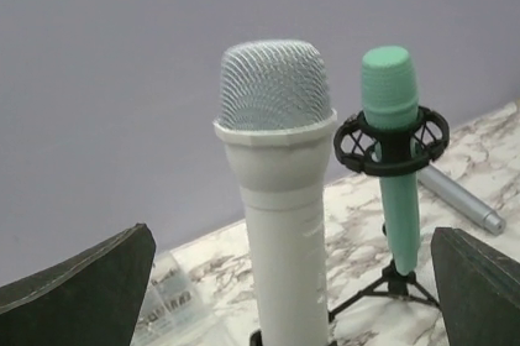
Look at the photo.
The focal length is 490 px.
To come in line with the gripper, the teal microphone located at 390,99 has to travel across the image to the left.
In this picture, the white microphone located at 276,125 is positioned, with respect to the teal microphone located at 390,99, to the left.
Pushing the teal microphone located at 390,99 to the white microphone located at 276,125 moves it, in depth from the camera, closer
